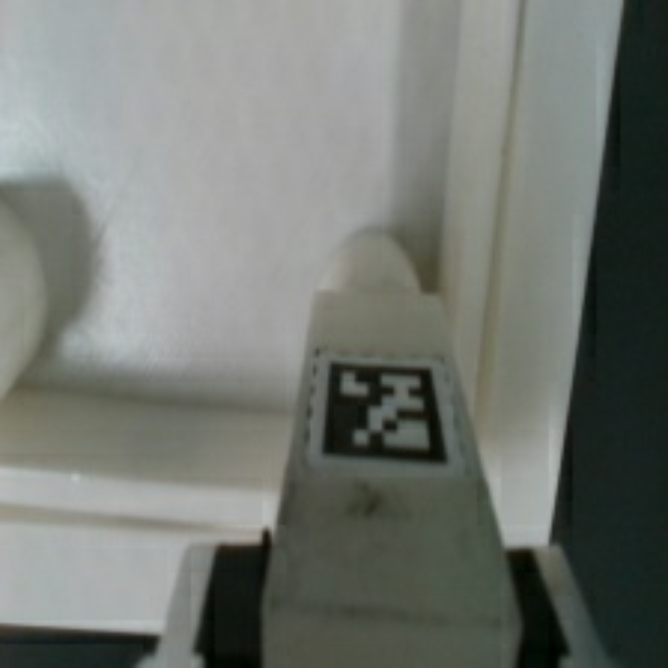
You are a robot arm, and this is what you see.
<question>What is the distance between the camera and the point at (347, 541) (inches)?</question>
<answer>Around 2.5 inches.</answer>
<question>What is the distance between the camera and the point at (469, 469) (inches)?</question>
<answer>Around 2.8 inches.</answer>
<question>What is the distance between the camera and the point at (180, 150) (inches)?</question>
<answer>Around 5.2 inches.</answer>
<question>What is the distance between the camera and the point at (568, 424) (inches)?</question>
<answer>Around 6.0 inches.</answer>
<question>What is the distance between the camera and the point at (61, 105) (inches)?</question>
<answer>Around 5.1 inches.</answer>
